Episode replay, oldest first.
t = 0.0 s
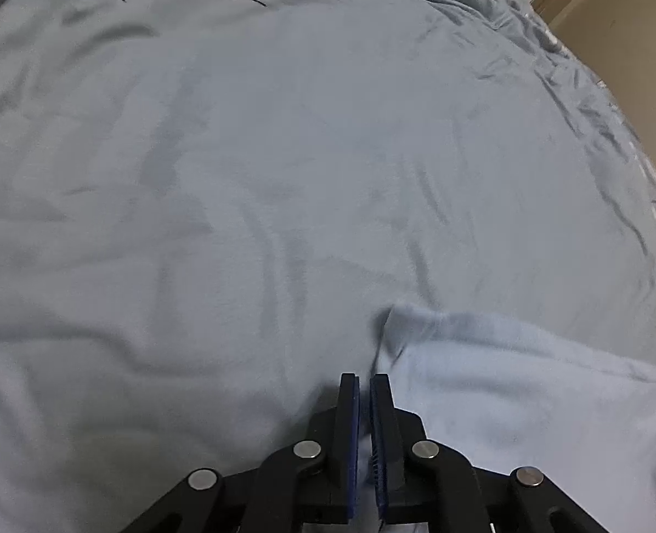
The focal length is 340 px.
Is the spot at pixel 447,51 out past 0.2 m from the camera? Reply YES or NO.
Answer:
YES.
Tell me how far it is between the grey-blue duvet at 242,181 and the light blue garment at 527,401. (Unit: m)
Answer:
0.178 m.
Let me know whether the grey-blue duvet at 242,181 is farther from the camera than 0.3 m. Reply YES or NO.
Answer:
NO.
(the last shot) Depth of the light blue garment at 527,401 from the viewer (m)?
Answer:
0.139 m.
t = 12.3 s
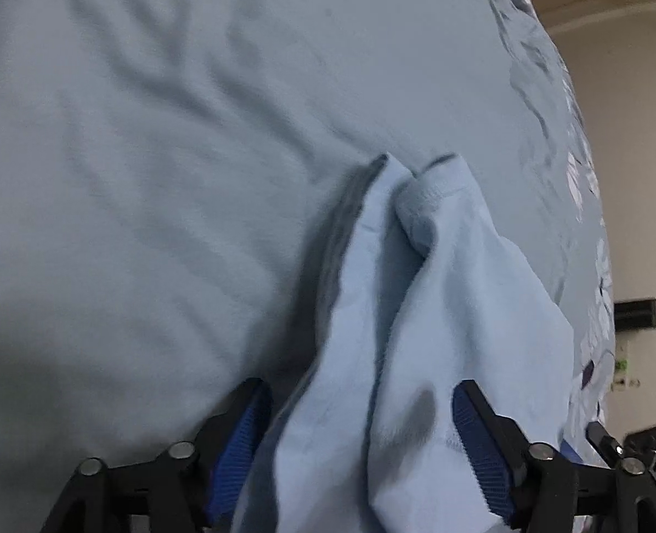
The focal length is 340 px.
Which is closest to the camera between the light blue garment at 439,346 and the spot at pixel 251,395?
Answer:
The spot at pixel 251,395.
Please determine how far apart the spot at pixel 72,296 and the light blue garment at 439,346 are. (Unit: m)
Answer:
0.135 m.
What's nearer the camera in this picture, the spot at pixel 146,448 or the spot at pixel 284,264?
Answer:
The spot at pixel 146,448.
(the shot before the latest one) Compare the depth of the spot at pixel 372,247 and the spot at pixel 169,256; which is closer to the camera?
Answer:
The spot at pixel 169,256.
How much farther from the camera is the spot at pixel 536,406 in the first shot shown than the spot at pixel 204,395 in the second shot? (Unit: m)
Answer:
0.044 m.
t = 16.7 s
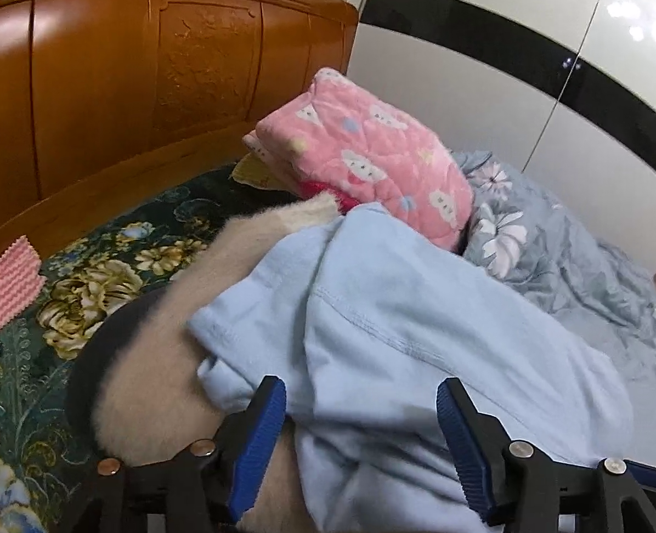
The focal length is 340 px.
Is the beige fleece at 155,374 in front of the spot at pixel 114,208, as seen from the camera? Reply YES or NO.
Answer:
YES.
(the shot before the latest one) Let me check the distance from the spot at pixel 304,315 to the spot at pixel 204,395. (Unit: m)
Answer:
0.045 m.
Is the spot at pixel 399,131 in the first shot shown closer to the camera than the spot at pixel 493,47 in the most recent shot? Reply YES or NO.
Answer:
YES.
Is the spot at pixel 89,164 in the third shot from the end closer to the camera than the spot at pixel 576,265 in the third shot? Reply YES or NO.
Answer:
YES.
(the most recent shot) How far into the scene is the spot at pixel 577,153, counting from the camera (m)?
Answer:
1.290 m.
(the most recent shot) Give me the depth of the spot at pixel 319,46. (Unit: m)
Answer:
1.087 m.
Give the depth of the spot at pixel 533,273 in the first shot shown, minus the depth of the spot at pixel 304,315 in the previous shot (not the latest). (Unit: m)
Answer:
0.062 m.
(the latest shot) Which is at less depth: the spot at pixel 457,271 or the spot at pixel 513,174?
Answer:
The spot at pixel 457,271.
